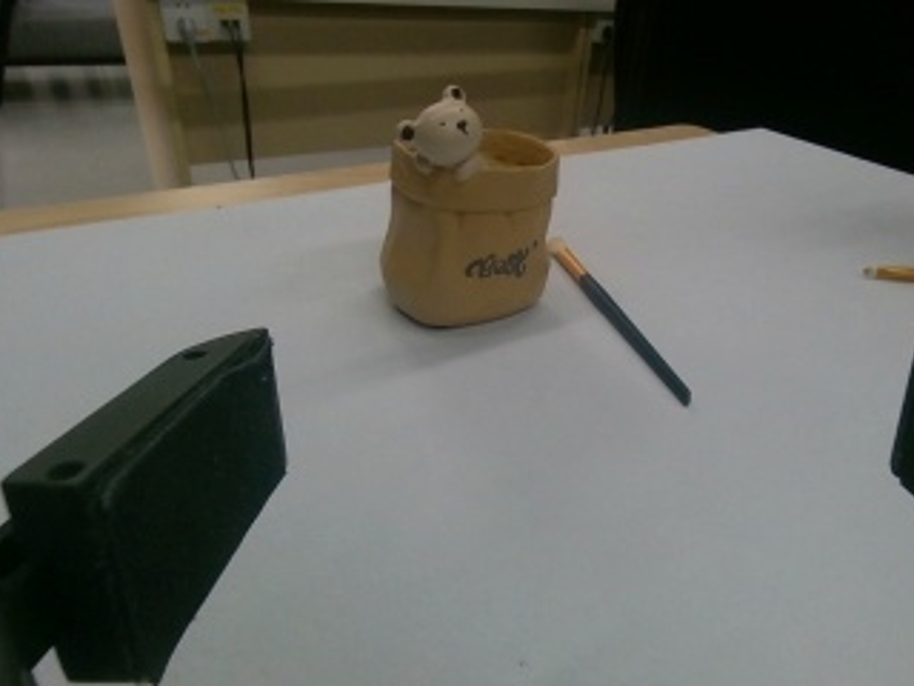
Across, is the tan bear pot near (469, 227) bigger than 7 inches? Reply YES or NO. NO
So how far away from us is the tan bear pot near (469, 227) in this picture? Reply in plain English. The camera sees the tan bear pot near (469, 227) at a depth of 10.6 inches.
